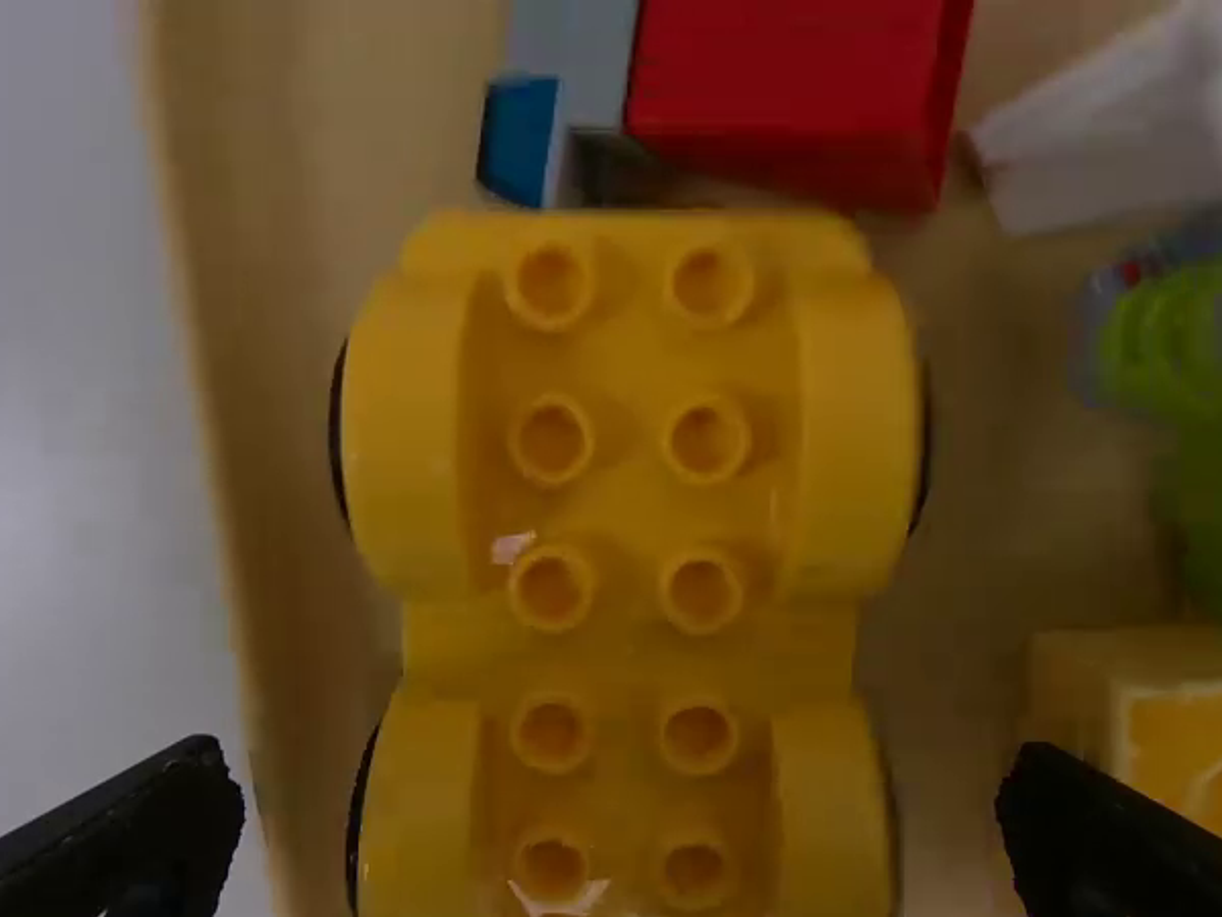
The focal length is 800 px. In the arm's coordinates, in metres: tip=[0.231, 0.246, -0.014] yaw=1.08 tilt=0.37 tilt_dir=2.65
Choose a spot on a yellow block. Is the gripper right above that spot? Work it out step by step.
Yellow block: pixel (1165, 712)
Where the gripper would land: (616, 785)
Error right in the image ≈ 0.062 m
Error up in the image ≈ 0.011 m
Image right, in the arm's axes = (cos(yaw), sin(yaw)) = (cos(1.08), sin(1.08)) = (0.471, 0.882)
Image up, in the arm's axes = (-sin(yaw), cos(yaw)) = (-0.882, 0.471)
Move = error right × image right + error up × image up = 0.062 × (0.471, 0.882) + 0.011 × (-0.882, 0.471) = (0.019, 0.060) m
New position = tip + move = (0.231, 0.246) + (0.019, 0.060) = (0.250, 0.306) m
Distance to move = √(0.019² + 0.060²) = 0.063 m
Lined up (within 0.02 m)? 0.063 ≥ 0.02, so no
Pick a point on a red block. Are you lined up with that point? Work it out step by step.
Red block: pixel (801, 92)
Where the gripper would land: (616, 785)
Error right in the image ≈ 0.018 m
Error up in the image ≈ 0.074 m
Image right, in the arm's axes = (cos(yaw), sin(yaw)) = (cos(1.08), sin(1.08)) = (0.471, 0.882)
Image up, in the arm's axes = (-sin(yaw), cos(yaw)) = (-0.882, 0.471)
Move = error right × image right + error up × image up = 0.018 × (0.471, 0.882) + 0.074 × (-0.882, 0.471) = (-0.057, 0.051) m
New position = tip + move = (0.231, 0.246) + (-0.057, 0.051) = (0.174, 0.297) m
Distance to move = √((-0.057)² + 0.051²) = 0.076 m
Lined up (within 0.02 m)? 0.076 ≥ 0.02, so no
